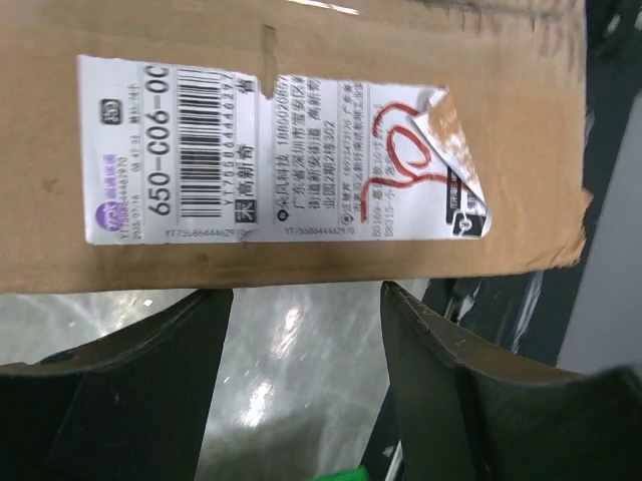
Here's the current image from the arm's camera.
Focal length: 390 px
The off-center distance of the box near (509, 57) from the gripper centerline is 0.07 m to the right.
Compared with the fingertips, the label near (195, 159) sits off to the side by 0.03 m to the left.
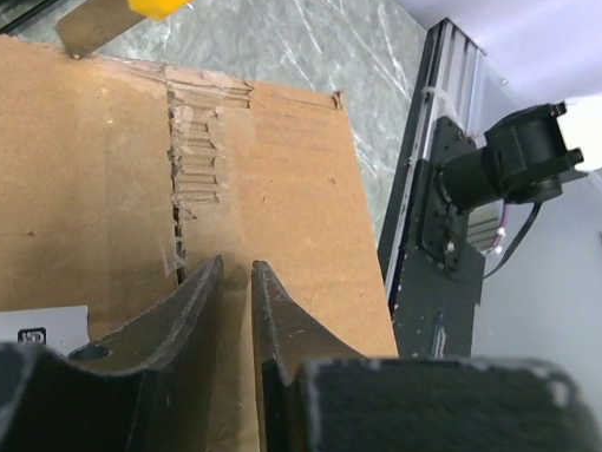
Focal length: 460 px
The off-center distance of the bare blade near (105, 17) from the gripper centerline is 0.04 m to the left.
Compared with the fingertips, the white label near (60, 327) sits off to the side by 0.05 m to the left.
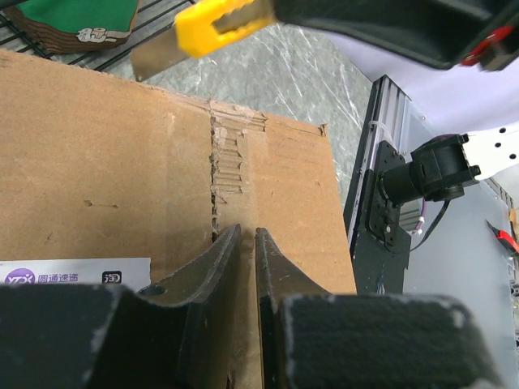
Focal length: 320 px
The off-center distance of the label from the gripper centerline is 0.04 m to the left.
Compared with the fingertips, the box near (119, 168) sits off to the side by 0.05 m to the left.
